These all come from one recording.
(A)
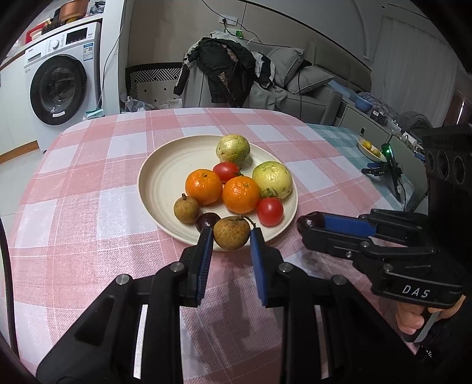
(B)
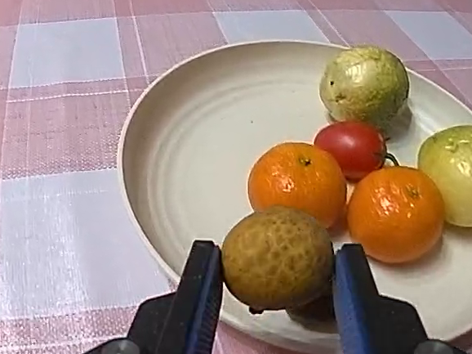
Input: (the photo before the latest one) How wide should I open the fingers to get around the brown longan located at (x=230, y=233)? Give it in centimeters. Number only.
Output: 2.4
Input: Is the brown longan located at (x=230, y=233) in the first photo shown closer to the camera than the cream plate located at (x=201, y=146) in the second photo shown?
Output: Yep.
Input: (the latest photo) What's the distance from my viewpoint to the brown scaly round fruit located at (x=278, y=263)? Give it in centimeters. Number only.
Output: 10.8
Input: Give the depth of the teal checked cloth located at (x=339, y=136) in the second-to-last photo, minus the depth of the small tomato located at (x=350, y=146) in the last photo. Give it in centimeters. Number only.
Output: 59.9
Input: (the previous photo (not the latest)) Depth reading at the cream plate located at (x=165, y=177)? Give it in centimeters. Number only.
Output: 22.5
